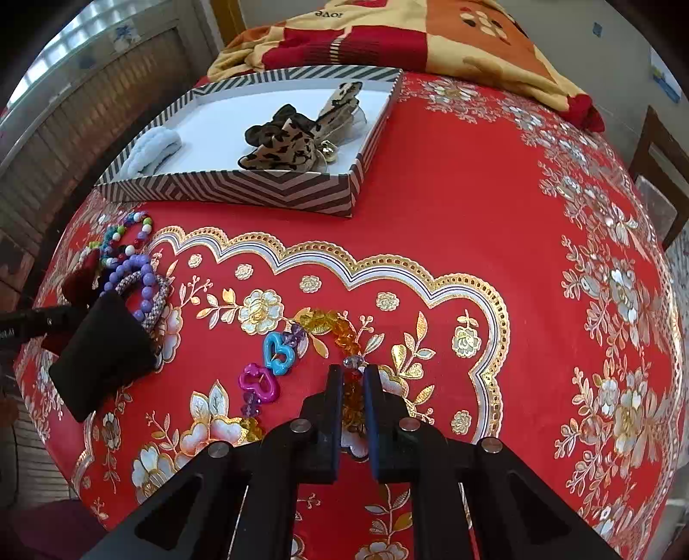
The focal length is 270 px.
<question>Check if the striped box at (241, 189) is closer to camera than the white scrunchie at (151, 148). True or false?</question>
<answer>true</answer>
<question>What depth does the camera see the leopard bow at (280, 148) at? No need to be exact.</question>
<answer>~14 cm</answer>
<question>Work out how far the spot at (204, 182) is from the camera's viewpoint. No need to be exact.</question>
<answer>~16 cm</answer>
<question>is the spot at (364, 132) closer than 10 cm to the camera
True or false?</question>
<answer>false</answer>
